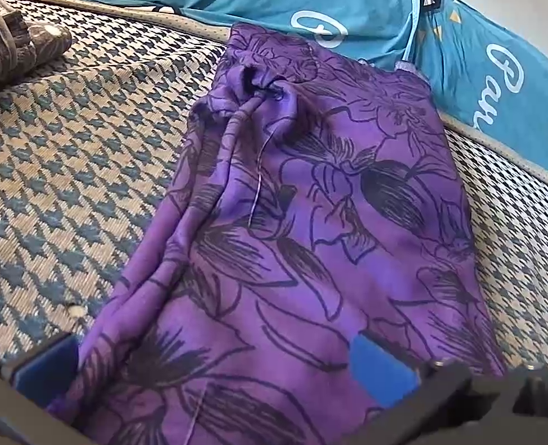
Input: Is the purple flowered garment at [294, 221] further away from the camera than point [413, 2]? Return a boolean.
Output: false
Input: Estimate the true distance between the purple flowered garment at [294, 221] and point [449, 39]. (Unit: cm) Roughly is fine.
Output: 45 centimetres
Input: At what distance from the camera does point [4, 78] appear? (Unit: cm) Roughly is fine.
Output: 28 centimetres
